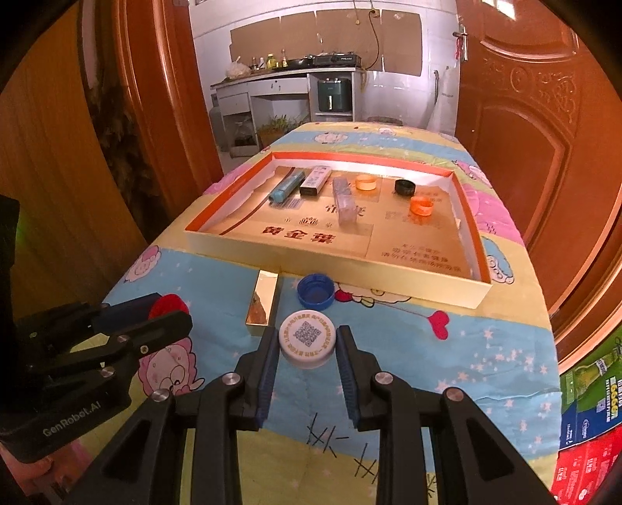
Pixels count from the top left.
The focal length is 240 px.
What's the distance from my viewpoint to the surface at (x=219, y=337)? Roughly is fine. Tell me briefly.
Answer: The range from the camera to the surface at (x=219, y=337) is 18 cm.
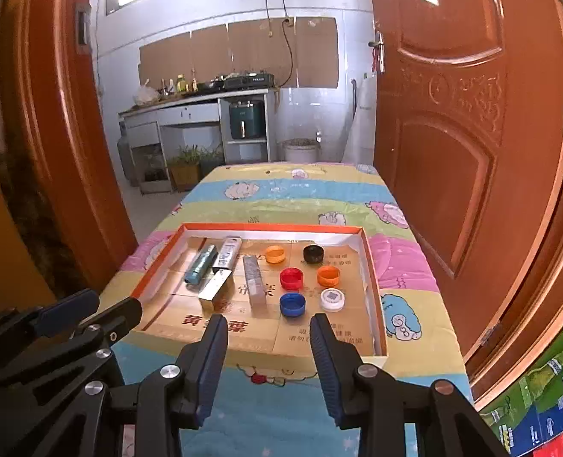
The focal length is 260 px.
What's the distance from my viewpoint to the surface at (x=262, y=114)? Roughly is fine. Tell me briefly.
Answer: The range from the camera to the surface at (x=262, y=114) is 183 cm.
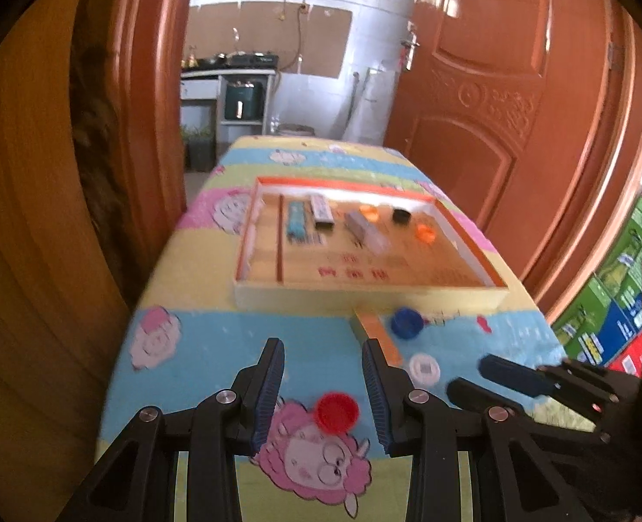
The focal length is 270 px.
What's the distance from my viewpoint to the surface at (x=325, y=500)? Roughly is fine. Tell me briefly.
Answer: The range from the camera to the surface at (x=325, y=500) is 12 cm.
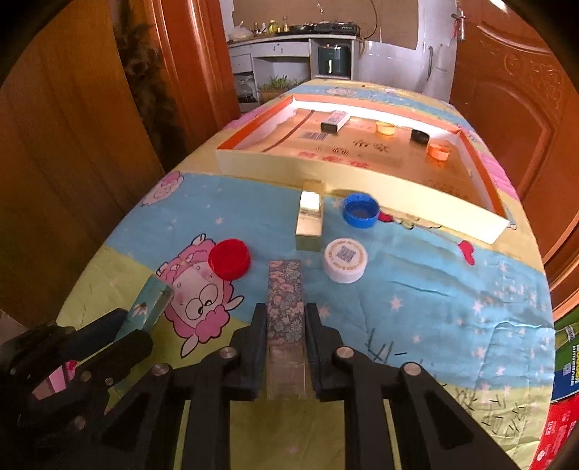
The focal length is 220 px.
What's the distance from my viewpoint to the surface at (x=411, y=144)? Roughly is fine. Tell me briefly.
Answer: The range from the camera to the surface at (x=411, y=144) is 25 cm.
